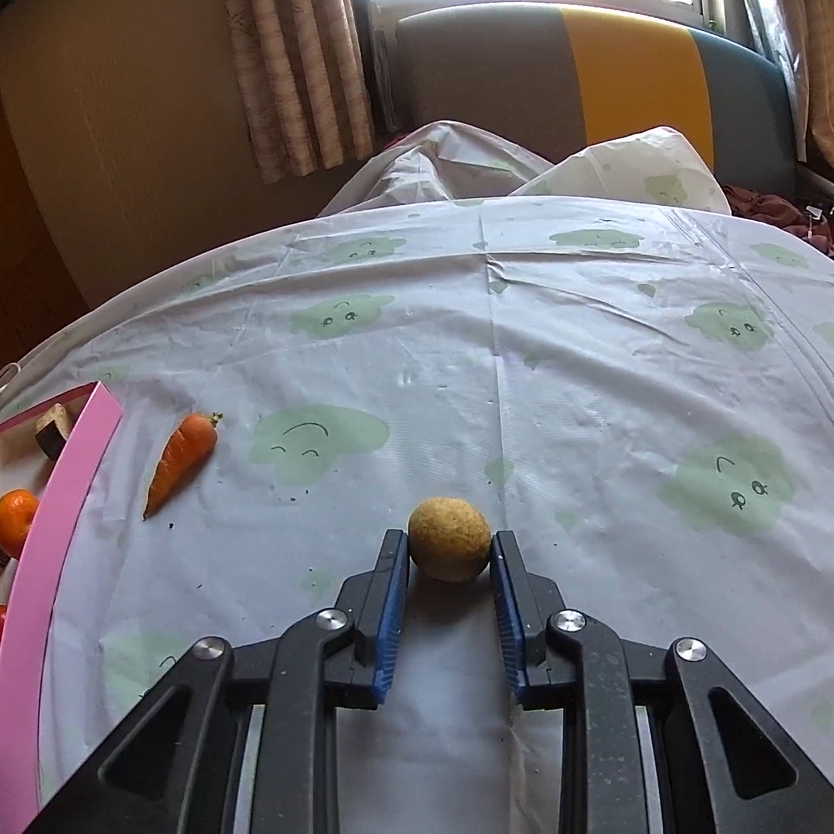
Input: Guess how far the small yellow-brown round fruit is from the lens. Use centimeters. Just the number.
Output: 11
